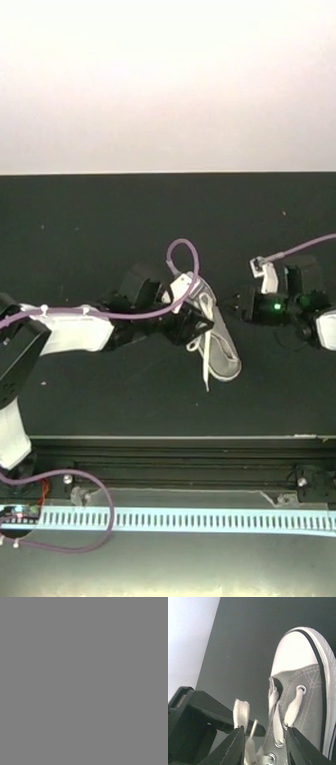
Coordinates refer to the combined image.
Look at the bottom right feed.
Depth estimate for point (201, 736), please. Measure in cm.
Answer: Around 16.8 cm.
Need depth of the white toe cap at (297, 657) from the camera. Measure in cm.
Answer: Around 14.4 cm.
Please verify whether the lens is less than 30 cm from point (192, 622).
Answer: No.
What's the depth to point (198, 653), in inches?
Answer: Around 27.6 in.
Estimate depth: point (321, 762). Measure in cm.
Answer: Around 5.1 cm.
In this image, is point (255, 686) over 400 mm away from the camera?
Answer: No.
